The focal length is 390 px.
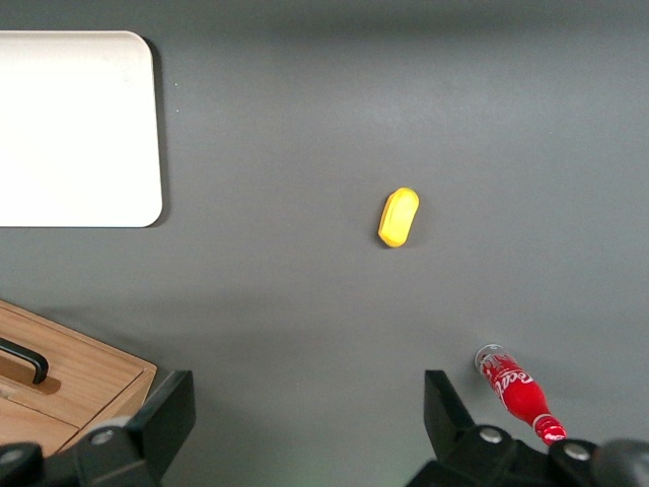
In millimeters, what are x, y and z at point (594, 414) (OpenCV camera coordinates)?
(431, 277, 628)

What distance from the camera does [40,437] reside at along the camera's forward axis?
0.410 m

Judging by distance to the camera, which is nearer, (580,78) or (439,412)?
(439,412)

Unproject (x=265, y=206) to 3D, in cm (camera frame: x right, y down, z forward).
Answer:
(-9.3, -5.5, 56.9)

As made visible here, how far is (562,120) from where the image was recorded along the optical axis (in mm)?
548

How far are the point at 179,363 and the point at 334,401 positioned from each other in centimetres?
25.0

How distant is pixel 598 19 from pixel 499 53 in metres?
0.138

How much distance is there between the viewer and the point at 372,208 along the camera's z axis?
0.569m

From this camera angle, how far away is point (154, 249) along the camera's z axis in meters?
0.579

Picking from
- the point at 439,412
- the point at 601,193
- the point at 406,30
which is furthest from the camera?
the point at 601,193

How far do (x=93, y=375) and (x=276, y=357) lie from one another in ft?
0.817

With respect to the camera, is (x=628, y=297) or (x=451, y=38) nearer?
(x=451, y=38)

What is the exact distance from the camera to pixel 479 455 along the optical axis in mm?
87

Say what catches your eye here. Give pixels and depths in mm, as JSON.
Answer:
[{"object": "coke bottle", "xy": [517, 390], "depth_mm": 484}, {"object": "tray", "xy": [76, 126], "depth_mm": 548}]

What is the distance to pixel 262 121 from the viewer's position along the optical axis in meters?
0.548

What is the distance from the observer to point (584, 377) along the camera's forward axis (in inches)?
24.29

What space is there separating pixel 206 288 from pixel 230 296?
0.126ft

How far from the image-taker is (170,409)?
12.3 centimetres
